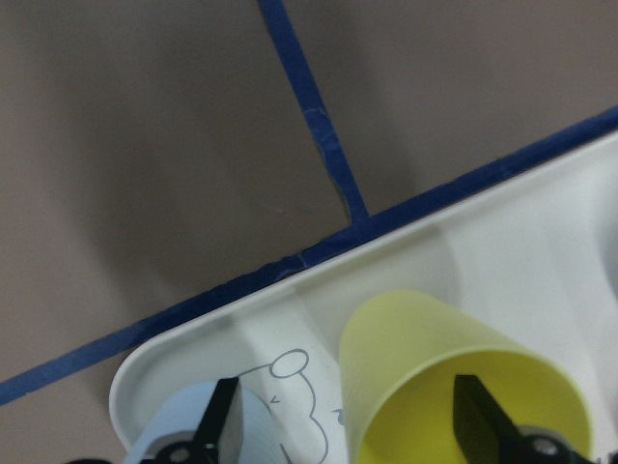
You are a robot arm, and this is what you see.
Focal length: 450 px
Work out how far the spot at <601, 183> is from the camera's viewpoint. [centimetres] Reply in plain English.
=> The spot at <601, 183> lies at roughly 21 cm from the camera.
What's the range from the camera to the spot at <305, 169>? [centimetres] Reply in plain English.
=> The estimated depth of the spot at <305, 169> from the camera is 20 cm.
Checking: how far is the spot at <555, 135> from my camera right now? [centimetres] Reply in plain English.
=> Relative to the camera, the spot at <555, 135> sits at a depth of 21 cm.
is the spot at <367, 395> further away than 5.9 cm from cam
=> yes
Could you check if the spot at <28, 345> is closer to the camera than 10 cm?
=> no
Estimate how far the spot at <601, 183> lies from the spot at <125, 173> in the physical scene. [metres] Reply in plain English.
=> The actual distance between the spot at <125, 173> and the spot at <601, 183> is close to 0.22 m.
